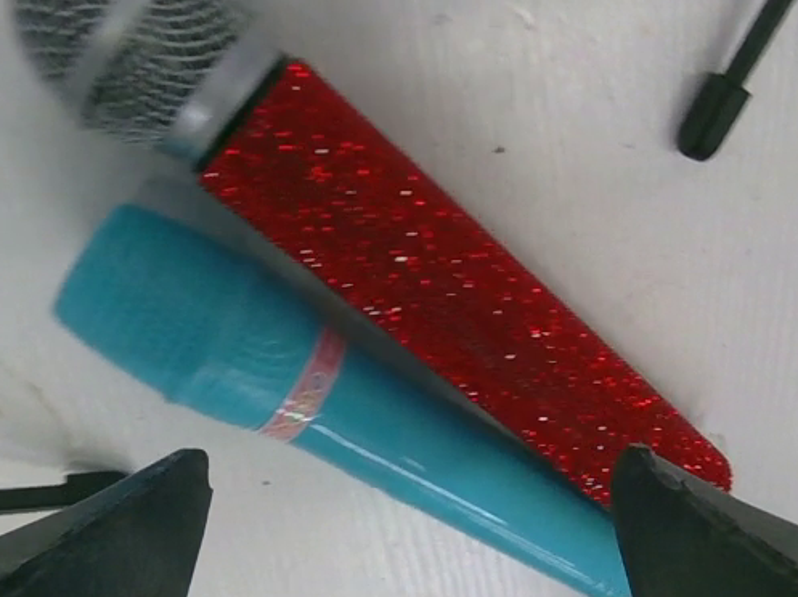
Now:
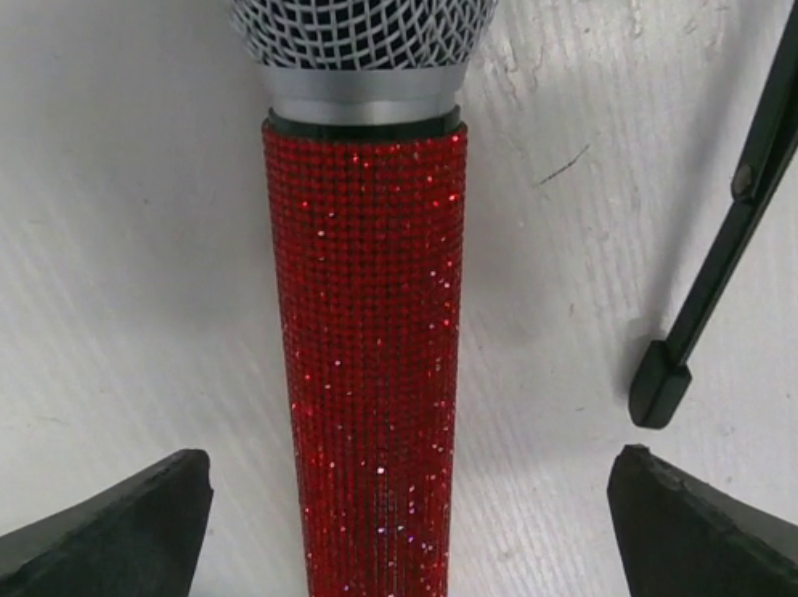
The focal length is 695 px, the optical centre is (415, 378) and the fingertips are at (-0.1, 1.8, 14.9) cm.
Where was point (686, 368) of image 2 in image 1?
[744, 89]
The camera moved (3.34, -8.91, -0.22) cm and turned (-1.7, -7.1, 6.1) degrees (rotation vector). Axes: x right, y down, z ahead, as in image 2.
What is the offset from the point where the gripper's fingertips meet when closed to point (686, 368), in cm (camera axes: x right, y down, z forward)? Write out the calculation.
Match in image 1: (744, 89)
Lens distortion: small
With the camera's turn undone = (744, 89) rotated by (1.7, 7.1, -6.1) degrees = (825, 3)
Shift in y = 3 − 368 = -365 px
Pixels from centre = 3 − 378 = -375 px
Depth = (focal length × move down − pixels from centre × move ahead) ÷ shift = (695 × (-8.91) − (-375) × (-0.22)) ÷ (-365) = (-6192.45 − 82.5) ÷ (-365) = -6274.95 ÷ (-365) = 17.2 cm
Right of the camera = (x − centre x) × depth ÷ focal length = (686 − 415) × 17.2 ÷ 695 = 6.7 cm
Down from the camera = (y − centre y) × depth ÷ focal length = (368 − 378) × 17.2 ÷ 695 = -0.2 cm
Offset = (right, down, depth) − fingertips = (6.7, -0.2, 17.2) − (-0.1, 1.8, 14.9) = (6.8, -2.0, 2.3) cm
Is that point where the fingertips would close? no
